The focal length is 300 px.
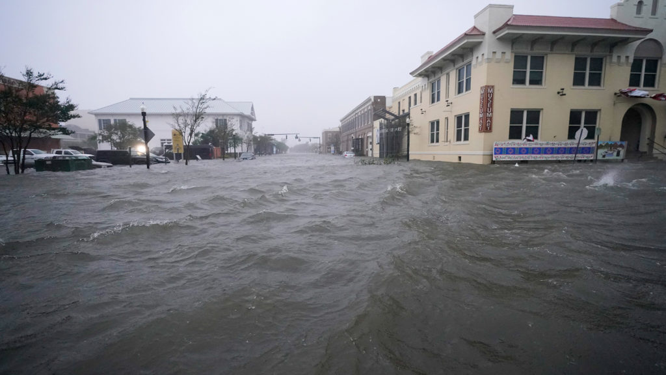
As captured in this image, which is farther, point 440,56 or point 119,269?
point 440,56

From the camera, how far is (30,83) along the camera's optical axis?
56.5 feet

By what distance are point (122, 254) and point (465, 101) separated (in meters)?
20.7

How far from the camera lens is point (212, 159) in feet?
154

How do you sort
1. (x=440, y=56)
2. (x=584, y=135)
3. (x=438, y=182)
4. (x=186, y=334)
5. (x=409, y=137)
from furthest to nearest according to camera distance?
(x=409, y=137) > (x=440, y=56) > (x=584, y=135) > (x=438, y=182) > (x=186, y=334)

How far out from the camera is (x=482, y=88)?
17859 mm

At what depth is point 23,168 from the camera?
1834 cm

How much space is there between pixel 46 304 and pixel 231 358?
6.75ft

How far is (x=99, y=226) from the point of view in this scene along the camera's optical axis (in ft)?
18.1

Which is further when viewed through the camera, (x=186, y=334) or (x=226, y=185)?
(x=226, y=185)

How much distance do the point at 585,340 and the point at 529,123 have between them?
63.8 ft

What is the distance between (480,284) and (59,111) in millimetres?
23802

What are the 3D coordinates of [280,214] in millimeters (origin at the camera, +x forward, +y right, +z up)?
(6477, -1119, -577)

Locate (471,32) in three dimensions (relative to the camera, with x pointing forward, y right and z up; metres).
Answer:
(17.94, 8.18, 9.18)

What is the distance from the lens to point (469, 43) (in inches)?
724

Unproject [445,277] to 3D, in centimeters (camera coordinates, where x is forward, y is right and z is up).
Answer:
(322, 120, -96)

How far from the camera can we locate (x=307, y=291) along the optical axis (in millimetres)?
3039

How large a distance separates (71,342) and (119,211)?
217 inches

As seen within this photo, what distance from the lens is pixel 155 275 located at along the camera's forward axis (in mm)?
3439

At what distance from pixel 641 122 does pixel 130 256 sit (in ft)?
92.3

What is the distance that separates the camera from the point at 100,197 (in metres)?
8.82

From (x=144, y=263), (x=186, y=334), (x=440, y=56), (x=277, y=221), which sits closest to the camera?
(x=186, y=334)

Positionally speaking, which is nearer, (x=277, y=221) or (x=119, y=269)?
(x=119, y=269)
